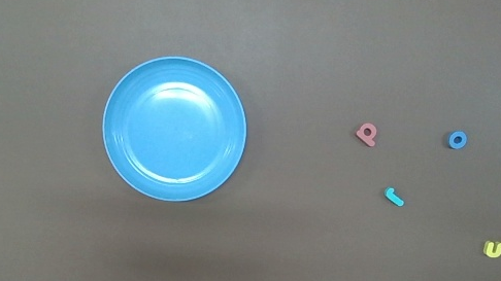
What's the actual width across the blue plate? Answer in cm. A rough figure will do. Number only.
20
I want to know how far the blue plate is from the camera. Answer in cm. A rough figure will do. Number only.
57
